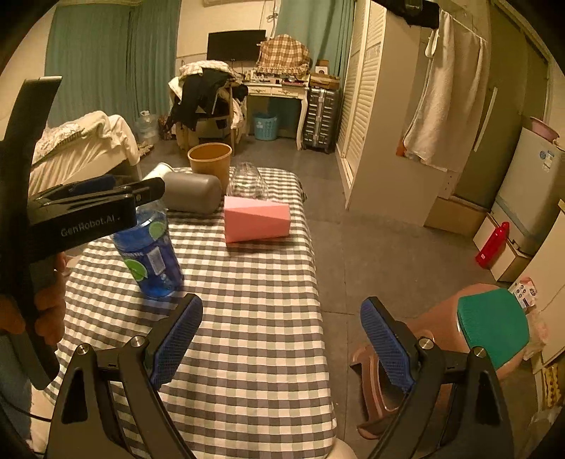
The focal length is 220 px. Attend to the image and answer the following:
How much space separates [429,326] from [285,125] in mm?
2596

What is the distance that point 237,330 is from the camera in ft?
0.732

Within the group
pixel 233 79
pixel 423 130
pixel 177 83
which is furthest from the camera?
pixel 233 79

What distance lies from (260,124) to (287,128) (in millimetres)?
355

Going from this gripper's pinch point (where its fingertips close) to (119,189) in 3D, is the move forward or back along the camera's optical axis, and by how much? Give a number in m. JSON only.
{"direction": "back", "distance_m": 0.022}

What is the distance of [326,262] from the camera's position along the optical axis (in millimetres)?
1030

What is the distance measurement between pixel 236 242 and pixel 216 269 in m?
0.060

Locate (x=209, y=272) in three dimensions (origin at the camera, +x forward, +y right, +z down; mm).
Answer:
(281, -99, 48)

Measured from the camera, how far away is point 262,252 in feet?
1.042

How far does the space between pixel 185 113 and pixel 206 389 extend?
1.807 m

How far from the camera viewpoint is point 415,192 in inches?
46.99

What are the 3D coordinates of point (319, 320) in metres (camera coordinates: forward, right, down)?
(0.242, 0.044, 0.098)

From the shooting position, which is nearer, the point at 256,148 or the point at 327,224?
the point at 327,224

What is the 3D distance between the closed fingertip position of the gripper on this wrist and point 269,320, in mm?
123

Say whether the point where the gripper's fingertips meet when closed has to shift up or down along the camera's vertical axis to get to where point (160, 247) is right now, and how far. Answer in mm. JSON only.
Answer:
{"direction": "up", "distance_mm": 25}

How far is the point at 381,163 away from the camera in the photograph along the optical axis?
1.131m

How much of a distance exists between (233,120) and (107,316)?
1885mm

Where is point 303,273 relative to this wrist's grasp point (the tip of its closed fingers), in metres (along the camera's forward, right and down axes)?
(0.164, 0.027, 0.013)

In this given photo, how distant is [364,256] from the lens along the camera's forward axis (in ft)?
3.548

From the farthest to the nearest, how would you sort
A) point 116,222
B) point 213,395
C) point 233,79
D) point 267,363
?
1. point 233,79
2. point 267,363
3. point 213,395
4. point 116,222

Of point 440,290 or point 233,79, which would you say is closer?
point 440,290

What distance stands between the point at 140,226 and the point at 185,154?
2.095 meters

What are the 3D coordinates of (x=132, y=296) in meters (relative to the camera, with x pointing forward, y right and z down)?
(0.232, -0.199, 0.079)

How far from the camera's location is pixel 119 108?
221.2 centimetres

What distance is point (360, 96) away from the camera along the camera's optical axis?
4.777 ft

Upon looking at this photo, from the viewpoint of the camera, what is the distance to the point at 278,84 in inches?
72.92

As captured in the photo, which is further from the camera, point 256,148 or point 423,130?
point 256,148
